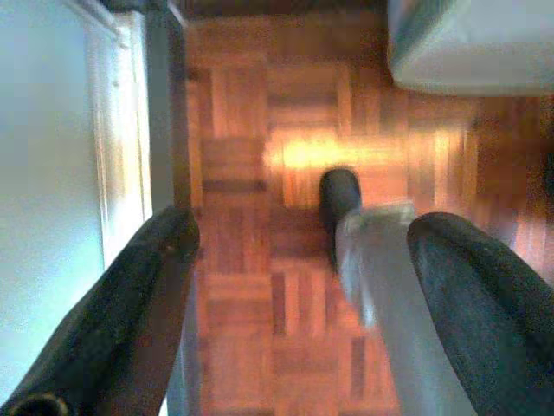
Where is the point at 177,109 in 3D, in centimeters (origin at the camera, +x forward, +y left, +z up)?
(56.4, 16.4, 15.6)

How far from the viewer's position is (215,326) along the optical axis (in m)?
0.66

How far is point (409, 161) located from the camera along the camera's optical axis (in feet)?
2.01

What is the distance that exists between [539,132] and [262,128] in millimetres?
484

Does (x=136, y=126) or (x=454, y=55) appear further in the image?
(x=136, y=126)

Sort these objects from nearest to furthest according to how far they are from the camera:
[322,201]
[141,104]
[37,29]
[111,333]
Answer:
[111,333] → [37,29] → [141,104] → [322,201]

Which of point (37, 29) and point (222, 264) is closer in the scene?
point (37, 29)

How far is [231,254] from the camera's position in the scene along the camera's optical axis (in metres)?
0.64

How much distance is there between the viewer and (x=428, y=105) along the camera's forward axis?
0.60 meters

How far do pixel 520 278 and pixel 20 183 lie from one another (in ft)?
1.37

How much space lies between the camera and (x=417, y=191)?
2.024 feet

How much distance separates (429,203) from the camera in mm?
618

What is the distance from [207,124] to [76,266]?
31.0cm

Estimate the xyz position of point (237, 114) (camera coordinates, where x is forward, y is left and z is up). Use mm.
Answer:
(612, 73, 160)

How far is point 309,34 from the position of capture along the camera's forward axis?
593mm

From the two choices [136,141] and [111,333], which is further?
[136,141]

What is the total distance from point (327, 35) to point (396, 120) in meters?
0.19

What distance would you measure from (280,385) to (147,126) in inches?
20.69

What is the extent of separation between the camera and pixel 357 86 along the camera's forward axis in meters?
0.60

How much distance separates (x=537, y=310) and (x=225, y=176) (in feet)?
1.92

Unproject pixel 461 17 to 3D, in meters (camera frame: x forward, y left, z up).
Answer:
(0.317, -0.168, 0.173)

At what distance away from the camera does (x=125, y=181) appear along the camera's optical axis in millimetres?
527

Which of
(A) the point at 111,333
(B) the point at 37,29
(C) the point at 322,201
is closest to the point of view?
(A) the point at 111,333
